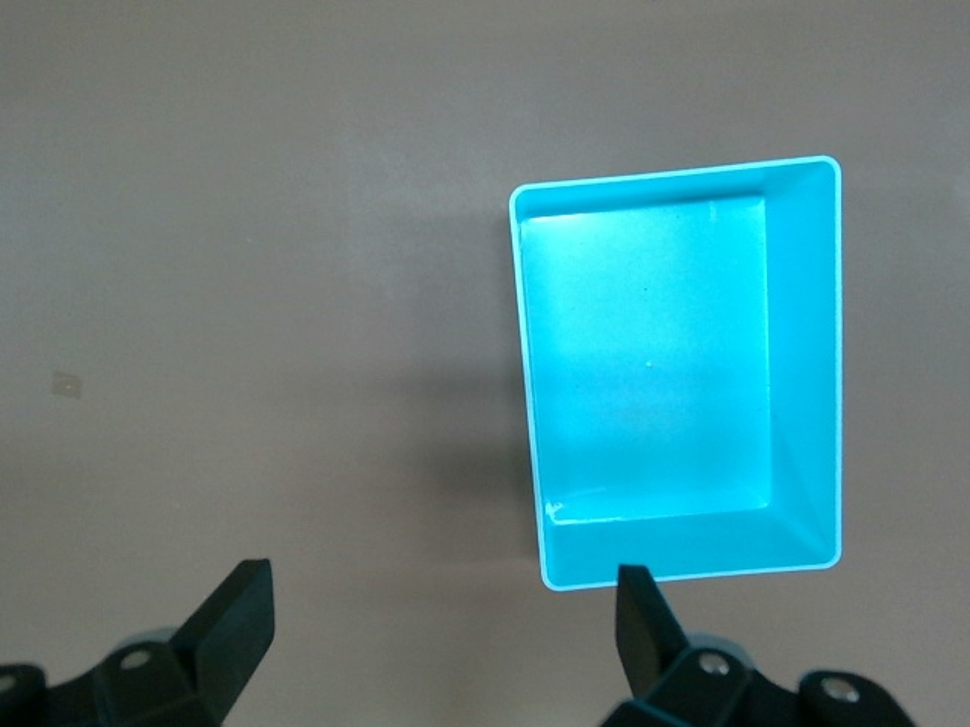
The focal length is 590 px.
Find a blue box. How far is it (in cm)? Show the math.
Position in the image: (678, 291)
Opposite edges: (526, 387), (840, 360)
Size in the image = sqrt((840 - 526)**2 + (387 - 360)**2) = 315 px
True size ~ 25.7 cm
Distance = focal length * true size / size in the image = 590 * 25.7 / 315 = 48.1 cm
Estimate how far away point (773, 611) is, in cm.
57.8
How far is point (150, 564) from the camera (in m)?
0.582
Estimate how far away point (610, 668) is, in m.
0.591
